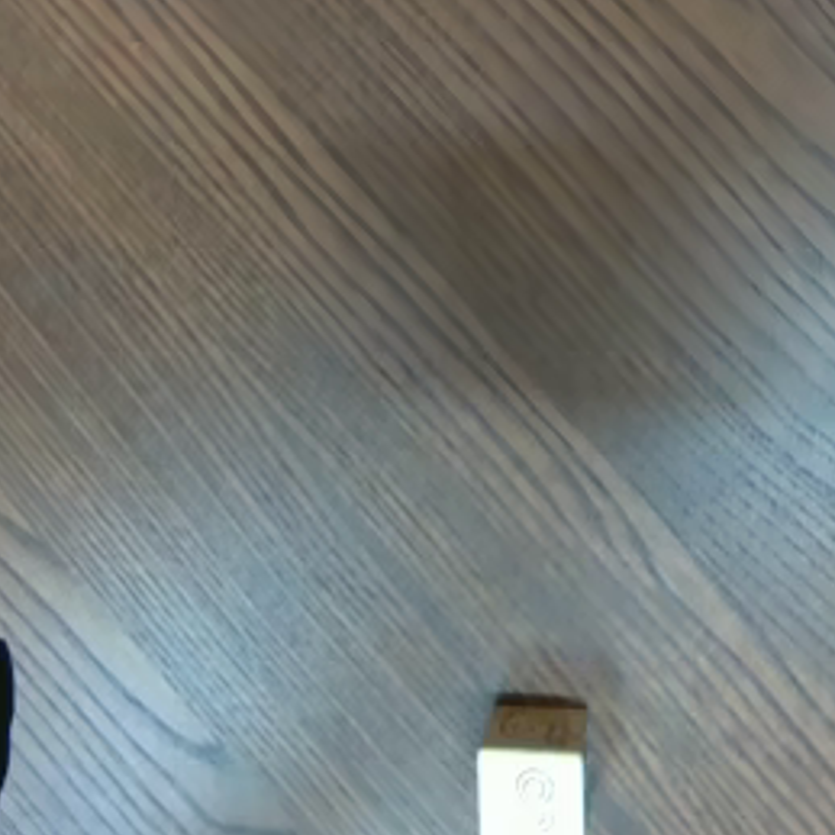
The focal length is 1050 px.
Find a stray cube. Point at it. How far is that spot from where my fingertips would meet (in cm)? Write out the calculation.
Where the fingertips would meet: at (477, 685), depth: about 9.5 cm
Stray cube: at (530, 759), depth: about 30.1 cm
Forward = object depth - fingertip depth = 30.1 - 9.5 = 20.6 cm
Right of the fingertips: about 1.3 cm
Down from the fingertips: about 9.4 cm
Straight-line distance = sqrt(forward^2 + right^2 + down^2) = sqrt(20.6^2 + 1.3^2 + 9.4^2) = 22.7 cm
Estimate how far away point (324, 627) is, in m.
0.34
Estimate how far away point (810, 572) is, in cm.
31.2
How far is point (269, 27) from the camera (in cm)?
32.2
